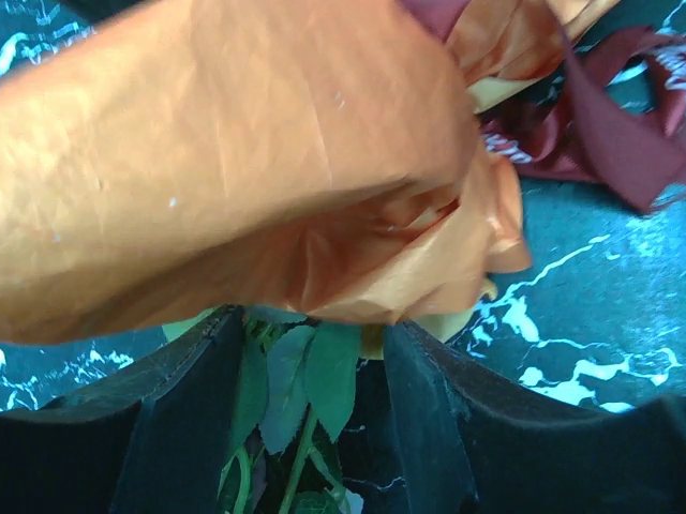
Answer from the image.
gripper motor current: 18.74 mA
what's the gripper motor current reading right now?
18.74 mA

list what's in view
Orange crinkled wrapping, green leaves and stems, a dark red ribbon, two dark gripper fingers and a dark marbled surface.

What's the depth of pixel (x=654, y=371) in this frame? A rough figure will do.
around 180 mm

Assess if pixel (x=351, y=231) is at a larger distance from the camera than the table at (x=643, y=284).
no

Please tell me the depth of pixel (x=390, y=235) as seen from the camera. A rough figure will do.
around 121 mm

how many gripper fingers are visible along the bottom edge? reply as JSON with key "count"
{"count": 2}

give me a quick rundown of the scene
A crinkled orange wrap covers much of the upper left, with green stems and leaves sticking out below it between two dark gripper fingers. A dark red ribbon with pale lettering lies at the upper right. It's all over a dark teal surface with white marble-like veins.

